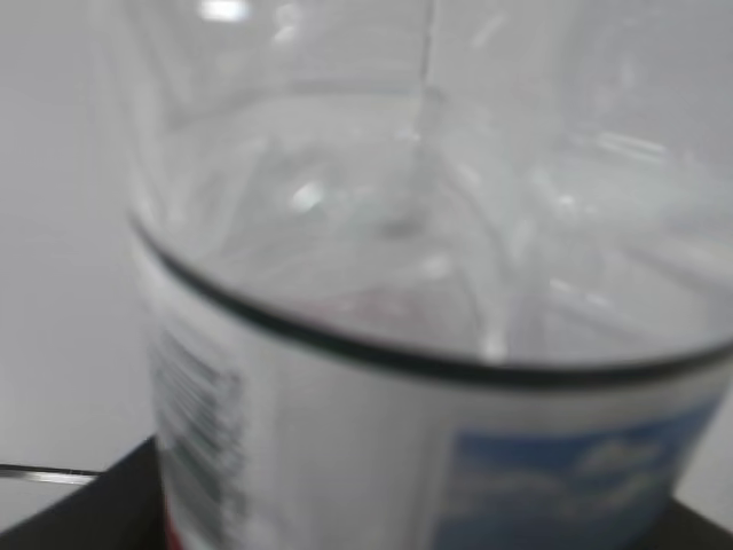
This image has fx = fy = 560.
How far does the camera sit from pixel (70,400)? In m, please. around 0.299 m
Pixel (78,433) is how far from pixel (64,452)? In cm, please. around 1.4 cm
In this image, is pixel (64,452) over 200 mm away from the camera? yes
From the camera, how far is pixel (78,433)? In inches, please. around 12.0 in
